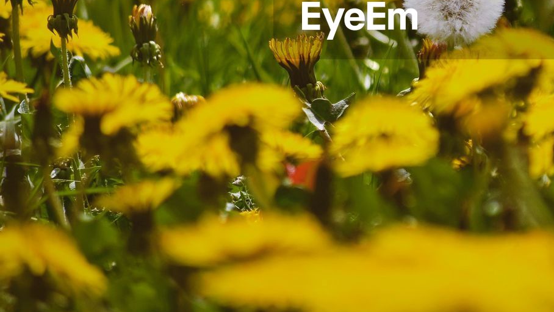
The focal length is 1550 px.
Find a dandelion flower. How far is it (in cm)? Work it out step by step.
Pixel: (382, 136)
Edge pixels: (331, 146), (435, 127)
Apparent size = sqrt((435 - 331)^2 + (146 - 127)^2) = 106 px
Actual size ≈ 3.8 cm
Distance from the camera = focal length * actual size / apparent size = 1550 * 3.8 / 106 = 55.6 cm
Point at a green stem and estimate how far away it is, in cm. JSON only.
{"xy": [339, 30], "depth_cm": 69.1}
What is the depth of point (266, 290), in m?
0.442
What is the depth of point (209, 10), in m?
0.775
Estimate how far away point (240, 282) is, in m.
0.449
